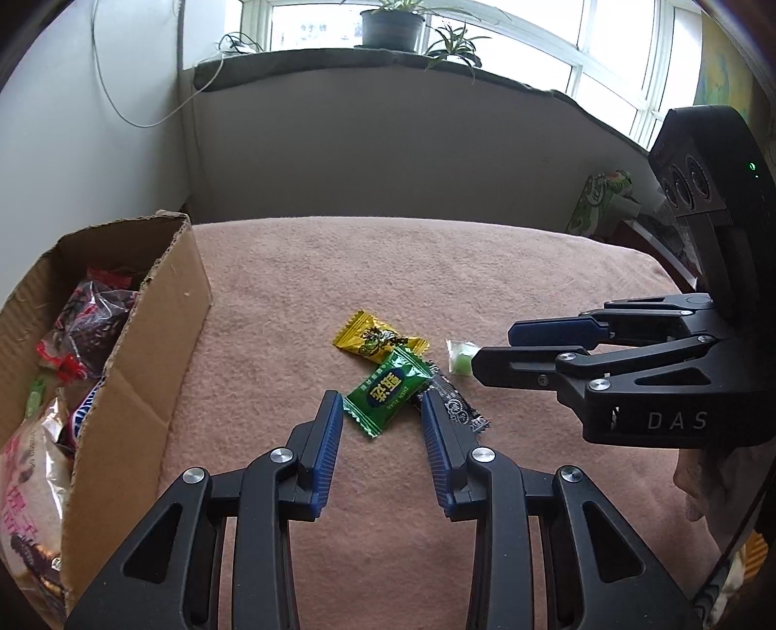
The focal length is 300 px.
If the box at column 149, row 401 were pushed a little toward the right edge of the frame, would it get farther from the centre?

no

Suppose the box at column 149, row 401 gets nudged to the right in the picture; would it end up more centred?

yes

